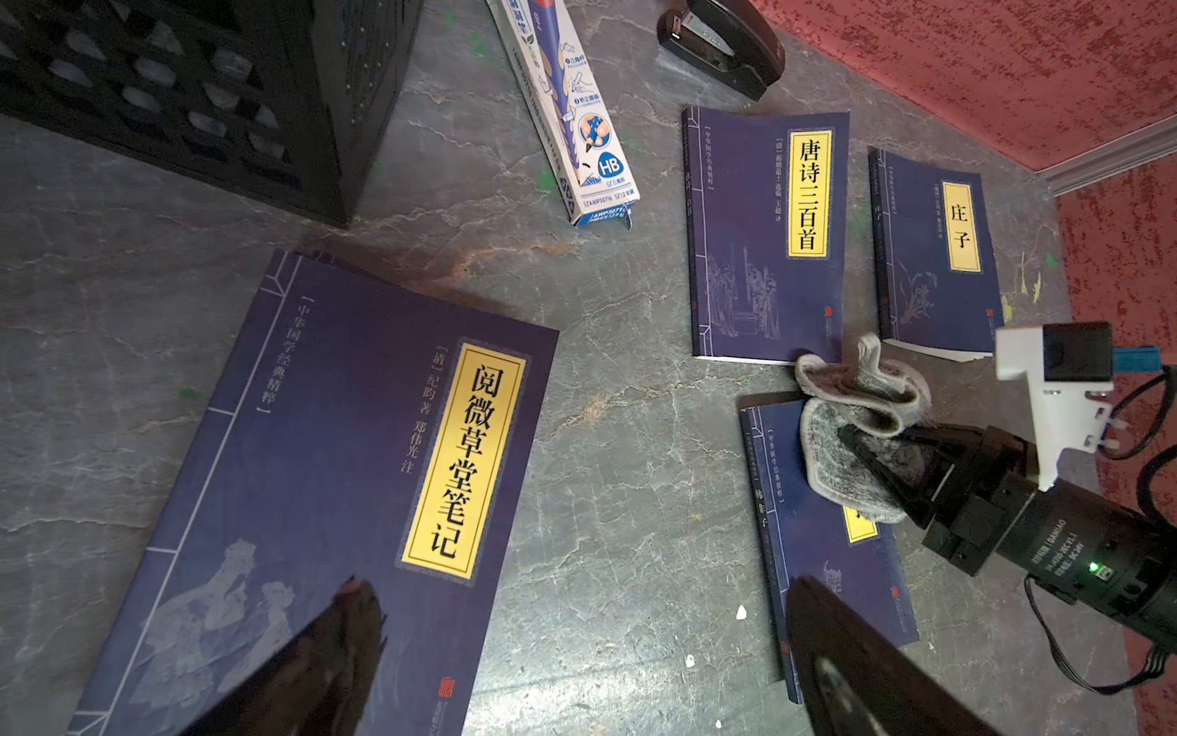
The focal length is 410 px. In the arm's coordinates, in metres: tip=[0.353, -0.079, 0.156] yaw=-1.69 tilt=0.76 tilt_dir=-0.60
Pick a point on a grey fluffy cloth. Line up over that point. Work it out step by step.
Grey fluffy cloth: at (872, 392)
Spot straight below the gripper: (498, 530)
Gap right in the image ~ 0.269 m
Gap up in the image ~ 0.069 m
Image right, in the arm's axes = (cos(yaw), sin(yaw)) = (cos(-1.69), sin(-1.69)) = (-0.119, -0.993)
Image up, in the arm's axes = (-sin(yaw), cos(yaw)) = (0.993, -0.119)
Move = gap right * image right + gap up * image up = 0.269 * (-0.119, -0.993) + 0.069 * (0.993, -0.119) = (0.037, -0.275) m
Target = tip + move = (0.353, -0.079) + (0.037, -0.275) = (0.390, -0.354) m
Distance to move = sqrt(0.037**2 + (-0.275)**2) = 0.277 m
Lined up before the move (within 0.02 m)? 0.277 >= 0.02, so no
